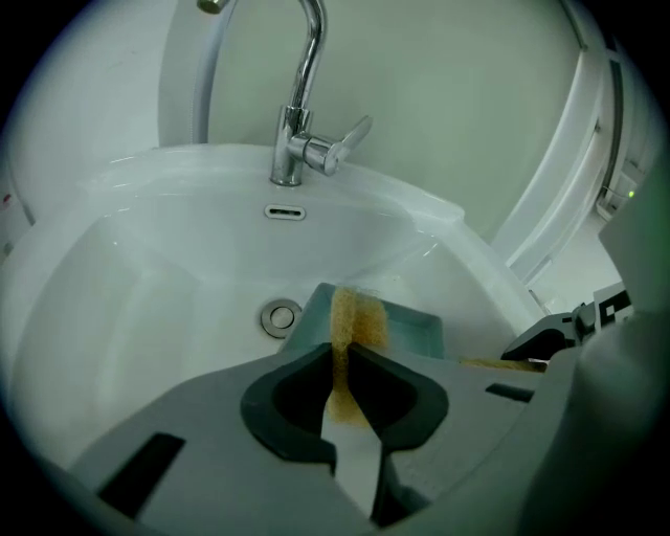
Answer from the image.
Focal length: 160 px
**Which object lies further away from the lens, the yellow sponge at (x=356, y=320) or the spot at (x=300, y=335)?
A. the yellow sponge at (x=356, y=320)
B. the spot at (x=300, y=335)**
B. the spot at (x=300, y=335)

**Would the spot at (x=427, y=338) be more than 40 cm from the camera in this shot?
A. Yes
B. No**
B. No

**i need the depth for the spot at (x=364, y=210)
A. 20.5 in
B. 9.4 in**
B. 9.4 in

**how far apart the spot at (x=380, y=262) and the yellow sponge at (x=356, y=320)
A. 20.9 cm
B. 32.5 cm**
A. 20.9 cm

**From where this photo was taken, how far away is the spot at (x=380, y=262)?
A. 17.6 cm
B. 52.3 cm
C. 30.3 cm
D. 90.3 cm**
C. 30.3 cm

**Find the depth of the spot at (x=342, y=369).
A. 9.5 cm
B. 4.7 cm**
A. 9.5 cm

